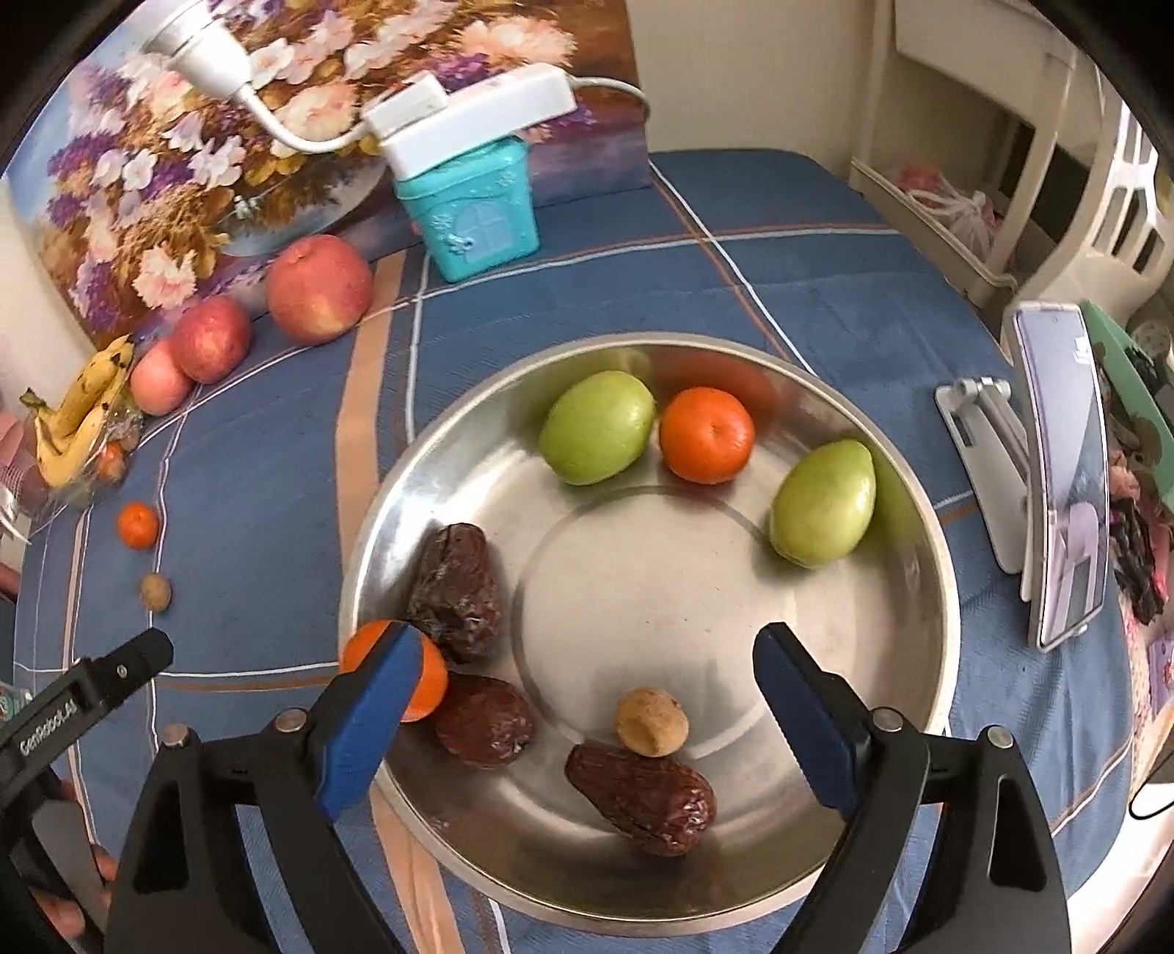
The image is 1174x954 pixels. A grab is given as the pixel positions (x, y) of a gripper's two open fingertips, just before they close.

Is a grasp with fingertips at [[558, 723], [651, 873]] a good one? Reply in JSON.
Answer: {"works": false, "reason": "blocked"}

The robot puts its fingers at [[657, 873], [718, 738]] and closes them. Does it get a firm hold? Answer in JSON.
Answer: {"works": true}

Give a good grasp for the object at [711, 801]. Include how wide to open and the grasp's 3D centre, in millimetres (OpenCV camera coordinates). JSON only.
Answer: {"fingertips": [[590, 826], [716, 709]], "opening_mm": 63, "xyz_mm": [24, 94, 138]}

